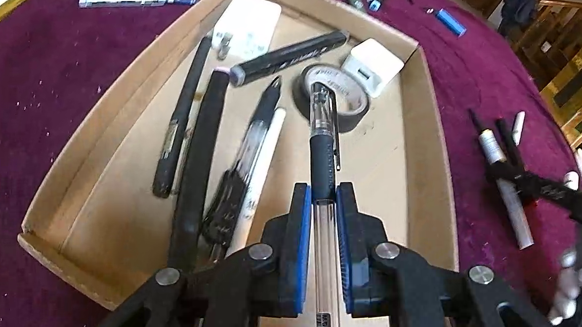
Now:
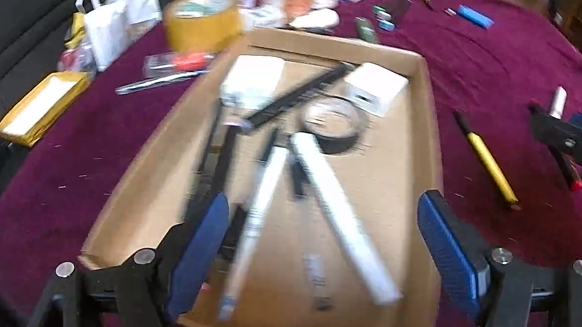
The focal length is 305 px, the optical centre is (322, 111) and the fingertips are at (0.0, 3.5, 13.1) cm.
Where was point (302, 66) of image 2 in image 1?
[295, 23]
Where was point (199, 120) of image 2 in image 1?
[178, 56]
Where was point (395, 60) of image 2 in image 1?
[394, 43]
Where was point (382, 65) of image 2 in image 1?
[383, 44]
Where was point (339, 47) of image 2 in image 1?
[341, 13]
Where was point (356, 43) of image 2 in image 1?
[358, 14]
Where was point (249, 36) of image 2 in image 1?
out of view
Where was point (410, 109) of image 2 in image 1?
[400, 95]
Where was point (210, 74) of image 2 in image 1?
[198, 6]
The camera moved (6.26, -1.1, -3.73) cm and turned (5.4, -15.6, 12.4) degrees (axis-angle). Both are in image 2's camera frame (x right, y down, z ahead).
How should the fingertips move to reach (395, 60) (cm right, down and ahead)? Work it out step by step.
Same point in image 1: (394, 43)
Lens distortion: small
With the camera's turn undone = (394, 43) rotated by (-5.4, 15.6, -12.4) degrees = (472, 43)
Shift in x = 472 - 395 = 77 px
Pixels from centre = 472 - 322 = 150 px
Depth = (focal length * move right - pixels from centre * move ahead) / shift = (305 * 6.26 - 150 * (-3.73)) / 77 = (1909.3 - (-559.5)) / 77 = 2468.8 / 77 = 32.1 cm
Right of the camera: about 7.9 cm
Down from the camera: about -5.5 cm
From the fingertips = (right, down, depth) - fingertips = (7.9, -5.5, 32.1) - (0.0, 3.5, 13.1) = (7.9, -9.0, 19.0) cm
Is that point where the fingertips would close? no
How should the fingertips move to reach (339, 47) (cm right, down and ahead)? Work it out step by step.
Same point in image 1: (341, 13)
Lens distortion: small
With the camera's turn undone = (341, 13) rotated by (-5.4, 15.6, -12.4) degrees = (406, 29)
Shift in x = 406 - 339 = 67 px
Pixels from centre = 406 - 322 = 84 px
Depth = (focal length * move right - pixels from centre * move ahead) / shift = (305 * 6.26 - 84 * (-3.73)) / 67 = (1909.3 - (-313.32)) / 67 = 2222.62 / 67 = 33.2 cm
Right of the camera: about 1.8 cm
Down from the camera: about -7.1 cm
From the fingertips = (right, down, depth) - fingertips = (1.8, -7.1, 33.2) - (0.0, 3.5, 13.1) = (1.8, -10.6, 20.1) cm
Is that point where the fingertips would close? no
